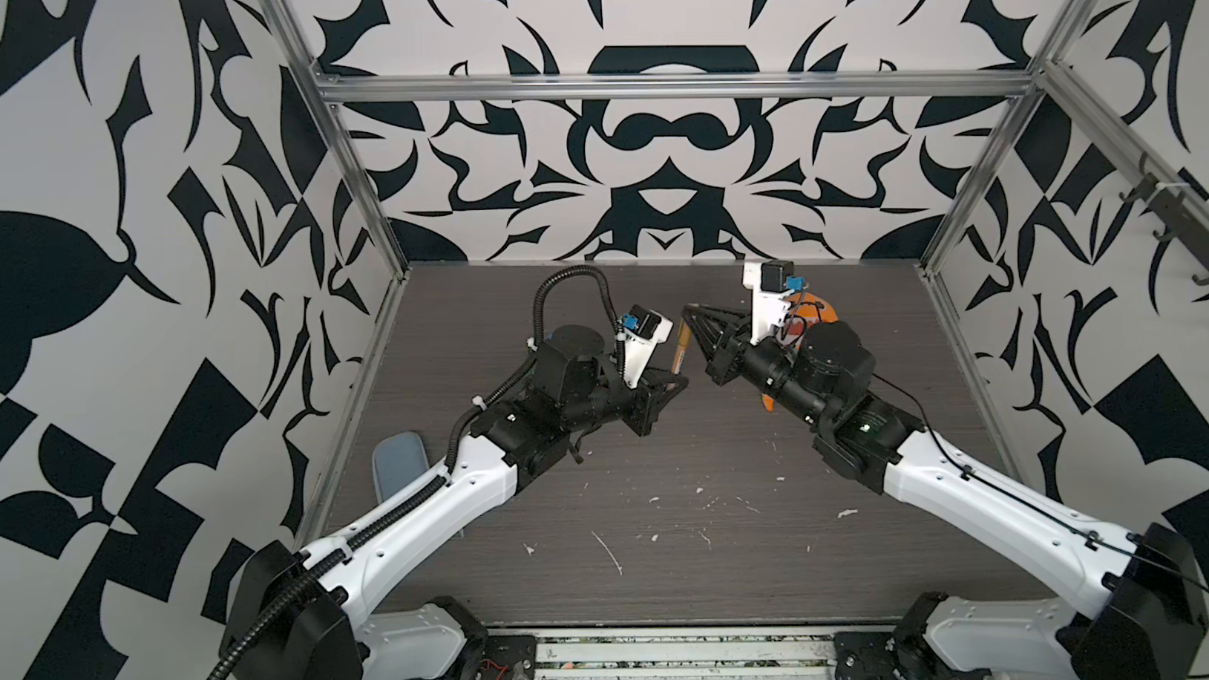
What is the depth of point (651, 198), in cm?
117.9
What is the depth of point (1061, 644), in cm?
47.5
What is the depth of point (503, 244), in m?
1.254
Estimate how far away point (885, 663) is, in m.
0.747
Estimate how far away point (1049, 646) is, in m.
0.488
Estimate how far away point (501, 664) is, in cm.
74.6
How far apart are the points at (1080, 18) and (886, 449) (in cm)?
80.7
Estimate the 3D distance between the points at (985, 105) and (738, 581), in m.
0.937
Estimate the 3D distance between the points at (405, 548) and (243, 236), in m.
0.604
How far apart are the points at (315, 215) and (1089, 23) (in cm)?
129.8
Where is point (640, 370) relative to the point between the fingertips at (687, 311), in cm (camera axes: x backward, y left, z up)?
4.4, 5.9, -7.0
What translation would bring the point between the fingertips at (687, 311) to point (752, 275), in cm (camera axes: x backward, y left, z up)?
8.8, -6.4, 3.8
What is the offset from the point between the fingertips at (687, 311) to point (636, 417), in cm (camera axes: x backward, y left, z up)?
3.3, 6.4, -12.7
